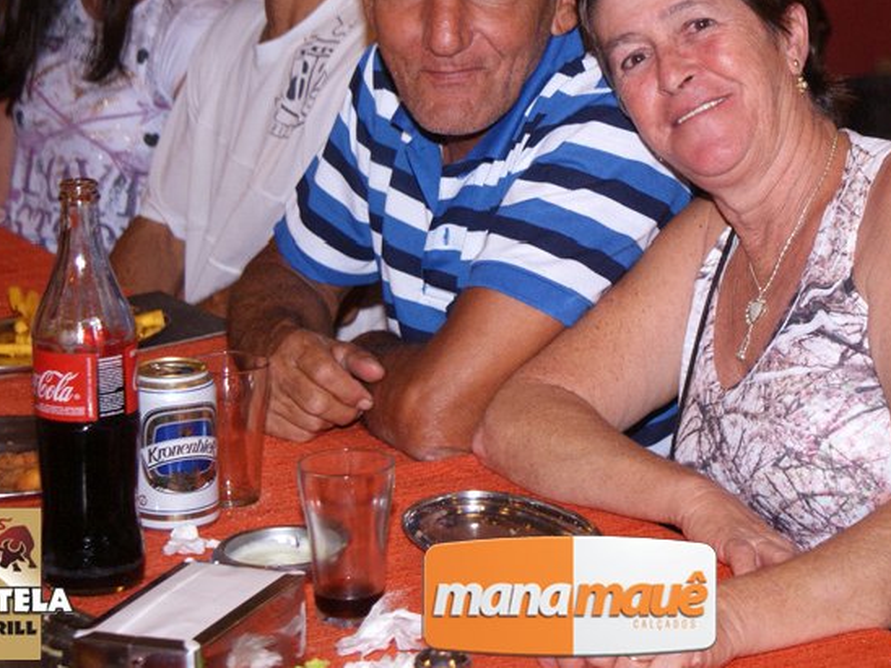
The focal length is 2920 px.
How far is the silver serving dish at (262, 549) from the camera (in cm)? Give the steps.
Opposite edges: (215, 550), (311, 558)
Real size ≈ 7.0 cm
Size in the image = √((311 − 215)² + (558 − 550)²) = 96 px
Depth = focal length × real size / size in the image = 2920 × 7.0 / 96 = 212.9 cm
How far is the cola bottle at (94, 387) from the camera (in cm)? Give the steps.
Opposite edges: (78, 178), (92, 595)
Real size ≈ 30.1 cm
Size in the image = √((92 − 78)² + (595 − 178)²) = 417 px
Depth = focal length × real size / size in the image = 2920 × 30.1 / 417 = 210.8 cm
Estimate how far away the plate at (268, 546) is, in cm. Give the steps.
Opposite edges: (215, 550), (311, 559)
Real size ≈ 7.1 cm
Size in the image = √((311 − 215)² + (559 − 550)²) = 96 px
Depth = focal length × real size / size in the image = 2920 × 7.1 / 96 = 216.0 cm
